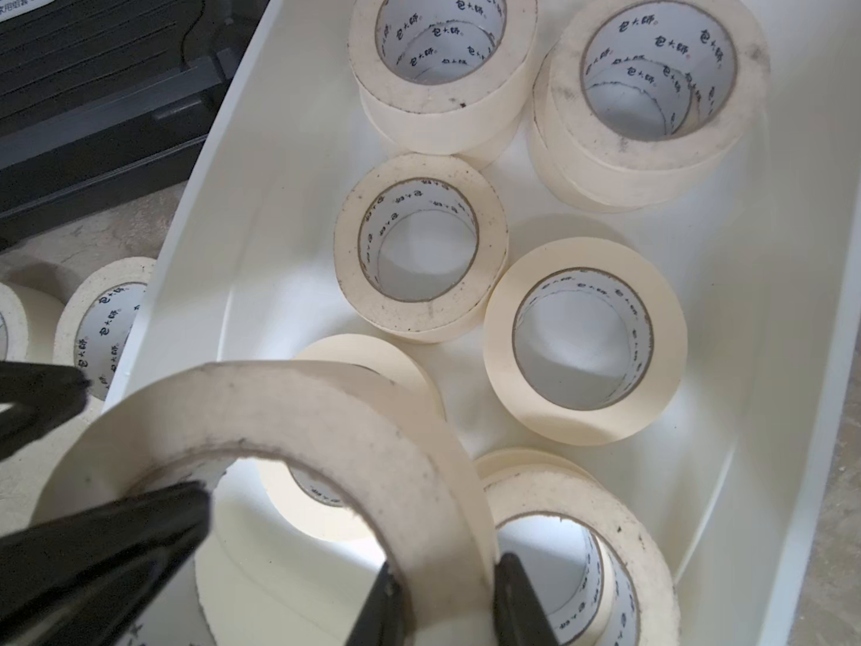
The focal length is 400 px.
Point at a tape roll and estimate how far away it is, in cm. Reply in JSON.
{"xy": [589, 266], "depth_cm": 24.0}
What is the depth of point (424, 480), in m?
0.08
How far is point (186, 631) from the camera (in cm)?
11.5
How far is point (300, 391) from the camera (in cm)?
8.3
